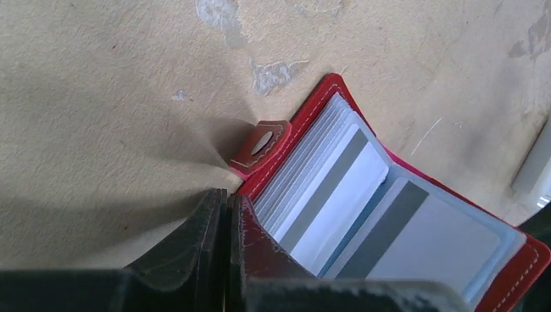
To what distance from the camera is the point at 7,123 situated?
0.093 metres

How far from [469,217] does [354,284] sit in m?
0.159

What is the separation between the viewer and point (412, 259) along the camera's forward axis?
17.6 centimetres

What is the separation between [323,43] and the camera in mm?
158

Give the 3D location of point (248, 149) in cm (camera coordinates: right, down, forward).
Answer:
(-1.1, -0.3, 14.7)

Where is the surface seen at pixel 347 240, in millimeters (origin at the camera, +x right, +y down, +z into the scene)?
(37, 43, 192)

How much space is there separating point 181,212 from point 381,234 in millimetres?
103

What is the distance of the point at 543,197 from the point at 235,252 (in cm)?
41.6

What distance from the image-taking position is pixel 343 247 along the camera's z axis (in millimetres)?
193

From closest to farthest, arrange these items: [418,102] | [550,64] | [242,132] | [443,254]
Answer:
1. [242,132]
2. [443,254]
3. [418,102]
4. [550,64]

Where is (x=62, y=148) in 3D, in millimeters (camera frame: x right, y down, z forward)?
(-64, -2, 105)

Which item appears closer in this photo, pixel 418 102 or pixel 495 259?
pixel 495 259

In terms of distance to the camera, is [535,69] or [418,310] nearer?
[418,310]

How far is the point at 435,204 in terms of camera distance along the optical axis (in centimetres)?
18.3

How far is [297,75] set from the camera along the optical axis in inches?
6.10

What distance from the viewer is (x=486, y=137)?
0.324 meters

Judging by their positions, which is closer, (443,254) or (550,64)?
(443,254)

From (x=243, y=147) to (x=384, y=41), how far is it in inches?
3.68

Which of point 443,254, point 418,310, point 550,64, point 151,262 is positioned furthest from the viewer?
point 550,64

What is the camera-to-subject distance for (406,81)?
0.211 m

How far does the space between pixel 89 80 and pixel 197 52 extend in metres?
0.037

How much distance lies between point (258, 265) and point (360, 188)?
0.116 meters

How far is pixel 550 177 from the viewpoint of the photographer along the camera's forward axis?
389 millimetres
